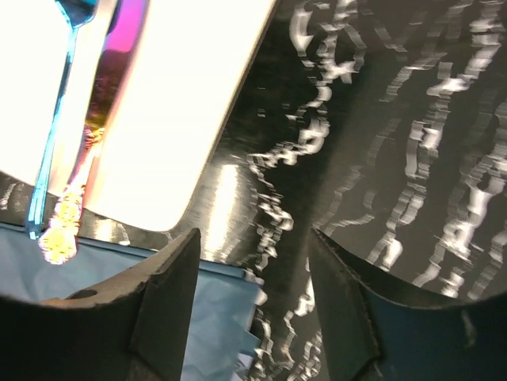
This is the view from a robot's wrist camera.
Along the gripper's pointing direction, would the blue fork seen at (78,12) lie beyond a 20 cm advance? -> no
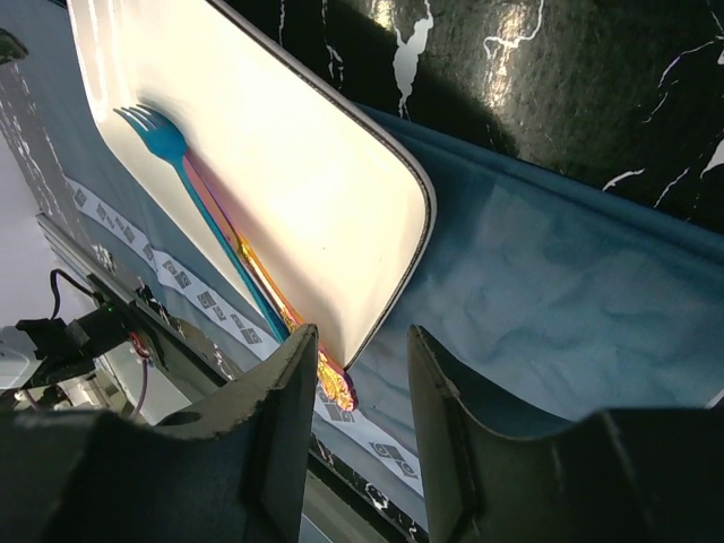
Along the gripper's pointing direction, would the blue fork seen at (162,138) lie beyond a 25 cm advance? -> no
